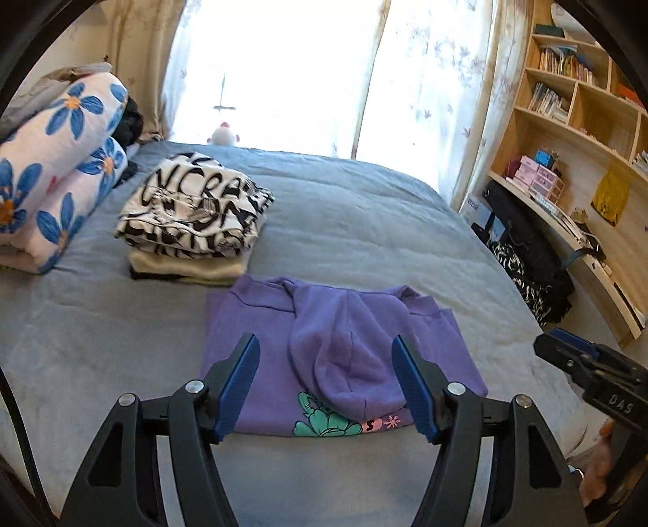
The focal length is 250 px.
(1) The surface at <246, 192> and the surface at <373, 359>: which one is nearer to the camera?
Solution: the surface at <373, 359>
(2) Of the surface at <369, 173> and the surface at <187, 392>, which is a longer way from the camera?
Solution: the surface at <369, 173>
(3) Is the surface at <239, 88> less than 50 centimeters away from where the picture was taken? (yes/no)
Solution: no
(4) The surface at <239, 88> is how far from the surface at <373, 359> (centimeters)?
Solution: about 140.2 centimeters
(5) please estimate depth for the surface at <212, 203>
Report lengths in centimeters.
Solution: about 46.1 centimeters
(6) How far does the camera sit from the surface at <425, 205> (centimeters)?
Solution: about 101.7 centimeters
